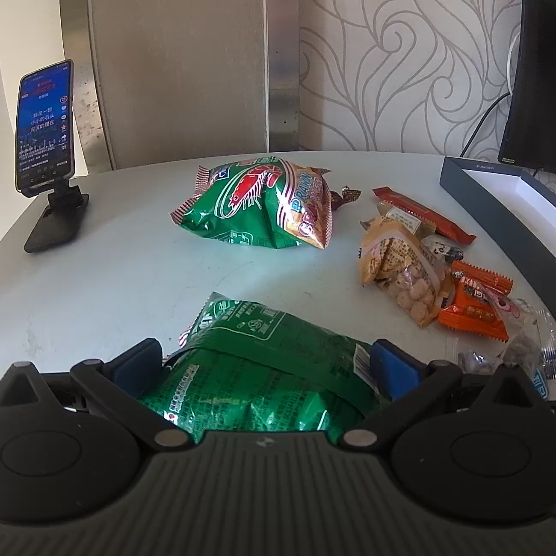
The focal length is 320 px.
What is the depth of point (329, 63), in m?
0.476
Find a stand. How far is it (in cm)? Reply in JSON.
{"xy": [57, 226], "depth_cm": 30.0}
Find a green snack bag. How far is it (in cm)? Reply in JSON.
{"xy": [268, 201], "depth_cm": 23.3}
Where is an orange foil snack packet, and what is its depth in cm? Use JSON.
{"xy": [470, 313], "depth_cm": 18.5}
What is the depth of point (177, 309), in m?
0.220
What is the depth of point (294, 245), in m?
0.265
